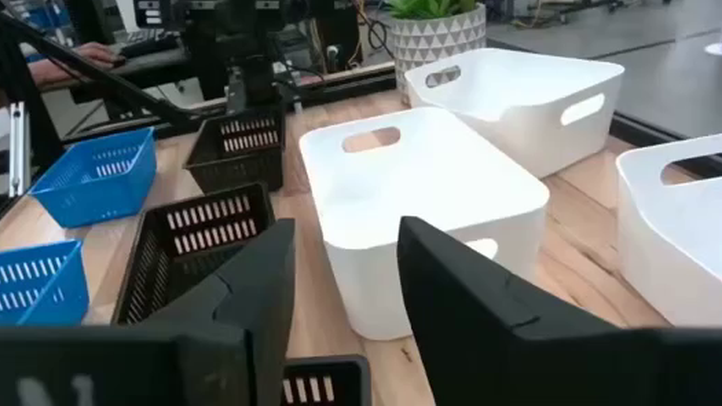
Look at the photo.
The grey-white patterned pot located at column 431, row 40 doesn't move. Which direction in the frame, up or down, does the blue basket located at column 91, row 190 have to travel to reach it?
up
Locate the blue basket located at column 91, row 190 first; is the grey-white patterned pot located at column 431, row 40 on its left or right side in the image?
right
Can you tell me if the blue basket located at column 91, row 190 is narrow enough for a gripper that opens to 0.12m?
No
